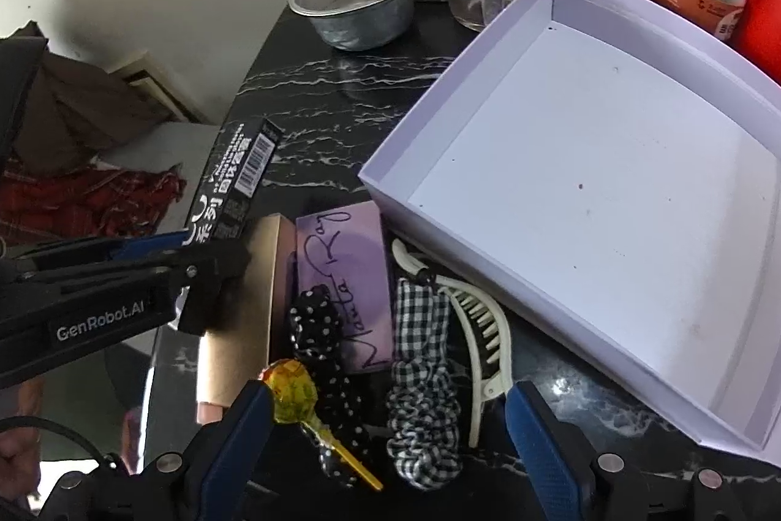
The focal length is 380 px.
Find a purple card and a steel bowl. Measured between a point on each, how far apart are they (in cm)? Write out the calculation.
Purple card: at (338, 244), depth ≈ 19.9 cm
Steel bowl: at (348, 22), depth ≈ 21.7 cm
Difference in the image plane ≈ 15.9 cm
Depth difference = 21.7 - 19.9 = 1.8 cm
Distance = √(difference in the image plane² + depth difference²) = √(15.9² + 1.8²) = 16.0 cm
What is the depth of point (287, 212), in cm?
23.3
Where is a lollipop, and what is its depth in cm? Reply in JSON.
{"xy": [294, 390], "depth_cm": 14.8}
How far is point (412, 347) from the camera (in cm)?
16.1
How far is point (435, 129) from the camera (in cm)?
18.7
